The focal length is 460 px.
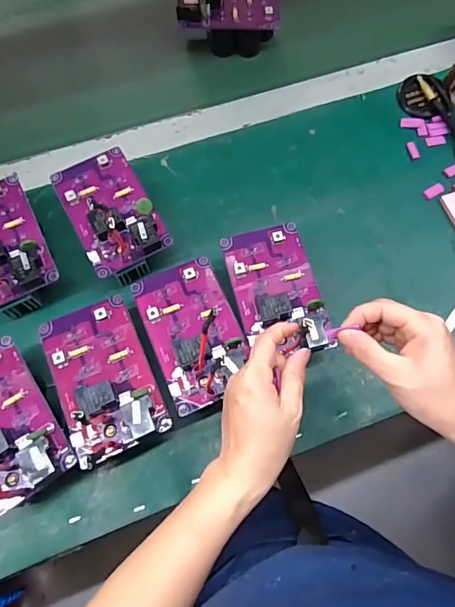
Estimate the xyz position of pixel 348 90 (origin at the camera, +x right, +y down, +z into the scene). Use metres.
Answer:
(0.165, -0.290, 0.604)

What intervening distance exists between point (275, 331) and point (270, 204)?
245 mm

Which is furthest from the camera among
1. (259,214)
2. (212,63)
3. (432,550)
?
(432,550)

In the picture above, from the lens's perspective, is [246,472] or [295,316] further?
[295,316]

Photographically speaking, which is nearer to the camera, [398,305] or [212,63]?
[398,305]

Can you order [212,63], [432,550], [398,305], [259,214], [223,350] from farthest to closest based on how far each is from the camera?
[432,550], [212,63], [259,214], [223,350], [398,305]

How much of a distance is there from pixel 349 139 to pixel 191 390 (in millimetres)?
382

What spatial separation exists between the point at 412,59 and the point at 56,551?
0.728 m

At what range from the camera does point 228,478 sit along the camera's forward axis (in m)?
0.327

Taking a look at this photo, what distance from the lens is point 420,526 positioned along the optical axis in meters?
1.131

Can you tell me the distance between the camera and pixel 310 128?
1.926ft

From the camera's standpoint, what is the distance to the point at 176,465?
1.503ft

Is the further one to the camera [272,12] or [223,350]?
[272,12]

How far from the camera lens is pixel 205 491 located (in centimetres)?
33.2

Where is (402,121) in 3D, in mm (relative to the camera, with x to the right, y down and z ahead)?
(232, -241, 588)

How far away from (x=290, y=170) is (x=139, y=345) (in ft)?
0.943

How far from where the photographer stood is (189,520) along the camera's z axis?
1.063ft

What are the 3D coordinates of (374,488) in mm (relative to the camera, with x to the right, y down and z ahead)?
(372, 463, 1189)

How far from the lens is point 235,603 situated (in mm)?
267

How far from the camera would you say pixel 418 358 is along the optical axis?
30.4cm

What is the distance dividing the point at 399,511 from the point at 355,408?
83.8 centimetres

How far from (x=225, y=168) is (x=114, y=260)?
193 millimetres

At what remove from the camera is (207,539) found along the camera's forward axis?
31.5 centimetres
